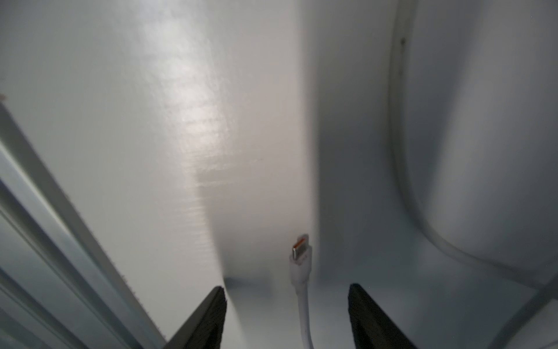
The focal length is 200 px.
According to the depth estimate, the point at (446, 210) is 8.8 cm from the camera.
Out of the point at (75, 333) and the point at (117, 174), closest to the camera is the point at (117, 174).
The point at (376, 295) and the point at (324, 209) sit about 6.9 cm from each other.
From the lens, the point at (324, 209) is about 8.4 cm away.
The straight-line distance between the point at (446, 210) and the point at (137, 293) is 15.4 cm.
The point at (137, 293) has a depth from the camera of 10.0 cm.
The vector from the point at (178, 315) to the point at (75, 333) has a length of 5.5 cm.
